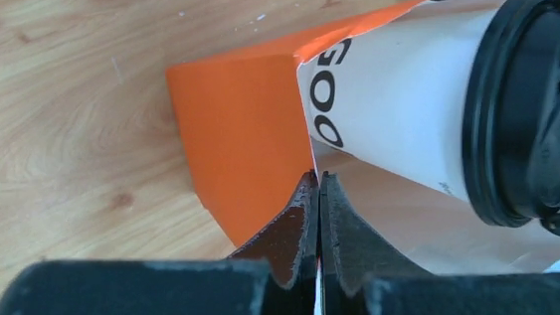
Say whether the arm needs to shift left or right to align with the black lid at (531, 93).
For the black lid at (531, 93), it's right.
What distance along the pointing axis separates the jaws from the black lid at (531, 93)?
1.2 centimetres ahead.
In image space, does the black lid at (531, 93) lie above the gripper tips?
Yes.
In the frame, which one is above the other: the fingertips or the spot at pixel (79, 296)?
In the frame, the fingertips are above the spot at pixel (79, 296).
